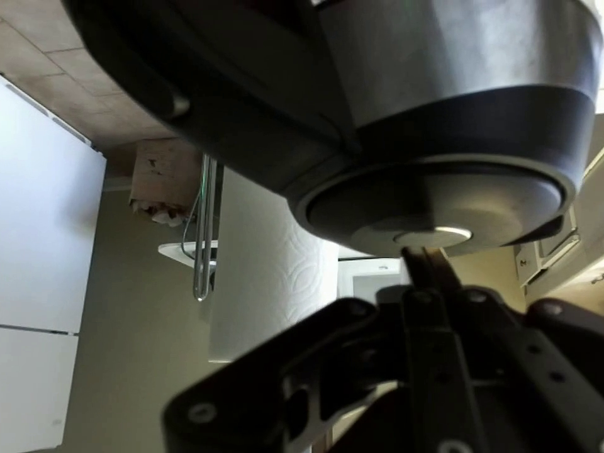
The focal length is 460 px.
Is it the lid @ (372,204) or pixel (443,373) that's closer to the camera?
Pixel (443,373) sits closer.
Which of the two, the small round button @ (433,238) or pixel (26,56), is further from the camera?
I'd go with pixel (26,56).
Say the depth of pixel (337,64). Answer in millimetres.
Somewhere near 136 millimetres.
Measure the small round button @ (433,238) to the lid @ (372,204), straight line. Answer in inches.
Approximately 1.3 inches.
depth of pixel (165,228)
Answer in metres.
Maybe 2.663 metres.
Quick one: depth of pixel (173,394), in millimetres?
2371 millimetres from the camera.
